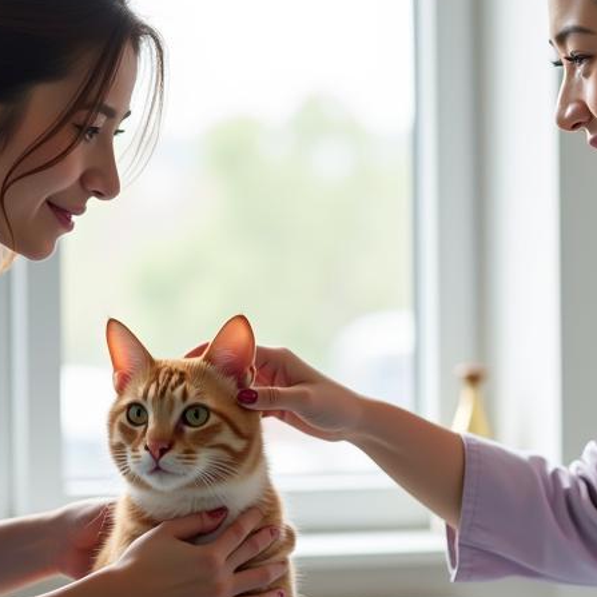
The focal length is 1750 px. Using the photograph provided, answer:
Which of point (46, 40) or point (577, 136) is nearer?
point (46, 40)

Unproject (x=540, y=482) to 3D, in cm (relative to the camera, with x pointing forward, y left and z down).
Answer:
(208, -29, 22)

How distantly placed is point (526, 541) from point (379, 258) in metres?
1.52

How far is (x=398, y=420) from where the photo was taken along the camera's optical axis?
6.73ft

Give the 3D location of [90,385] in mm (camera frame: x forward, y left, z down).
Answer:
(3326, 395, 165)

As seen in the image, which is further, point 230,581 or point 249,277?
point 249,277

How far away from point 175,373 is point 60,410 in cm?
148

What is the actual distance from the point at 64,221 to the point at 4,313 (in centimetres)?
149

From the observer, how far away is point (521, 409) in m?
3.33

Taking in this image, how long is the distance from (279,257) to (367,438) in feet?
4.77

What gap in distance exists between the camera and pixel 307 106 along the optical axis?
3501 millimetres

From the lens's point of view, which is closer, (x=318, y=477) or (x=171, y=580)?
(x=171, y=580)

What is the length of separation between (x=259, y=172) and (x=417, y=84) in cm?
37

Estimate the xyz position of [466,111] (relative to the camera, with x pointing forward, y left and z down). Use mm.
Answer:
(3516, -336, -372)

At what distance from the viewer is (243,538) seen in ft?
5.60

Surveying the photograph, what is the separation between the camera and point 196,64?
11.3 feet

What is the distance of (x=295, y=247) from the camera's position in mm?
3485

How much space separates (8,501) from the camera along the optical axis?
10.7ft

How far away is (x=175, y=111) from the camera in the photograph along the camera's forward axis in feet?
11.3

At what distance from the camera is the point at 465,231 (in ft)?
11.5

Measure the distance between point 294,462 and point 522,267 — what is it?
0.60m
